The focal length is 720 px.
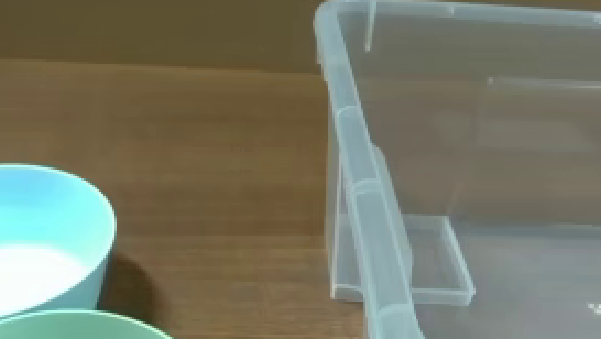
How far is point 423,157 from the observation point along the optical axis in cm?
41.3

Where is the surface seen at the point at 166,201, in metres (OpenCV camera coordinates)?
(-0.083, 0.019, 0.437)

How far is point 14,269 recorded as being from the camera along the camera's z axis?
37.0cm

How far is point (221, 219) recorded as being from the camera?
0.426 m

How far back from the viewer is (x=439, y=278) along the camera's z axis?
1.276 ft

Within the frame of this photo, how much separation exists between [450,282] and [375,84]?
113 mm

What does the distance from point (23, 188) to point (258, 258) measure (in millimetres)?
134

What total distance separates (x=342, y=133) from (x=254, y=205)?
20.2cm

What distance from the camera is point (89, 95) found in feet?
1.806

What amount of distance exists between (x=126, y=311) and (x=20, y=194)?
0.298ft

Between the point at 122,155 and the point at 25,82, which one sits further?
the point at 25,82

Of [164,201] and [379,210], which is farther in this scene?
[164,201]

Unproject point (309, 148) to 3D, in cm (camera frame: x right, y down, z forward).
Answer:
(0.5, -1.5, 50.7)

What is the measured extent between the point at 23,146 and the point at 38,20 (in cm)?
15.6

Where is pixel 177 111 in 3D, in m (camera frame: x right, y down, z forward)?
(-0.095, -0.045, 0.540)

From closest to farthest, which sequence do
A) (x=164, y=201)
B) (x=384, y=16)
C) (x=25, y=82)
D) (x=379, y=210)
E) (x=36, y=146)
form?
(x=379, y=210) < (x=384, y=16) < (x=164, y=201) < (x=36, y=146) < (x=25, y=82)

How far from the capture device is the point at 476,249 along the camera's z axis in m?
0.417

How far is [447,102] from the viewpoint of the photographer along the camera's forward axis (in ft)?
1.298

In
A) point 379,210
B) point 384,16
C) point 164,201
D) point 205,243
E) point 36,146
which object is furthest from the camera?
point 36,146

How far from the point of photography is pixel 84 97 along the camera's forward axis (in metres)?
0.546

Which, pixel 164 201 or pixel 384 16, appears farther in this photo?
pixel 164 201

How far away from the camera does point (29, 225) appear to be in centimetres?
38.5

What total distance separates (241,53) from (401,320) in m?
0.471
